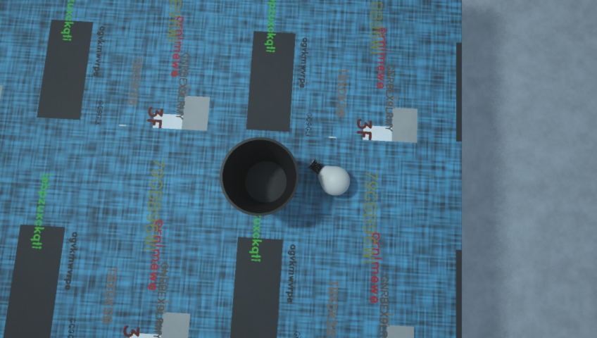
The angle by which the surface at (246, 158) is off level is 81 deg.
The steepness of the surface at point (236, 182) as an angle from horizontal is 81 deg.
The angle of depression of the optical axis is 83 deg.
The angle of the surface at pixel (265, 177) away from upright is 90 deg.
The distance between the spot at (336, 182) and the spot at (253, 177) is 4.5in.
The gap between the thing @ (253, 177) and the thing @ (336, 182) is 0.9in.
